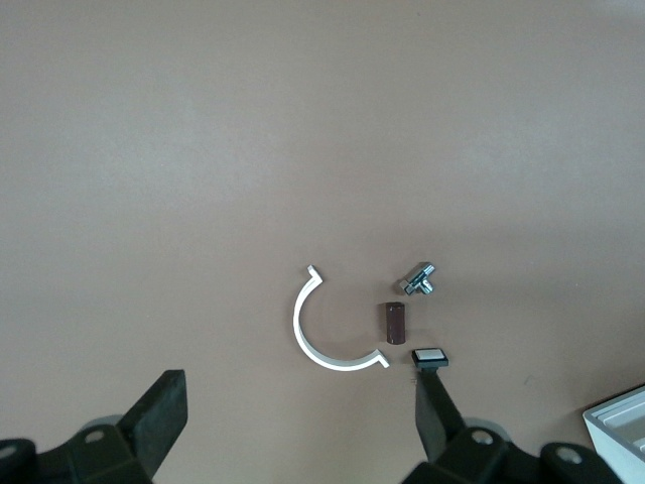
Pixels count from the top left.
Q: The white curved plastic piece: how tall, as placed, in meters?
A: About 0.021 metres
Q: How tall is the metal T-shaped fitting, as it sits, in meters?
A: About 0.018 metres
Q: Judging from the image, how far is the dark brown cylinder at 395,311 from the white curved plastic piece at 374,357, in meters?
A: About 0.084 metres
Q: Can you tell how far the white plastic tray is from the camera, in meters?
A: About 0.640 metres
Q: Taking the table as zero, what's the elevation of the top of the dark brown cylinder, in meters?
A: About 0.026 metres
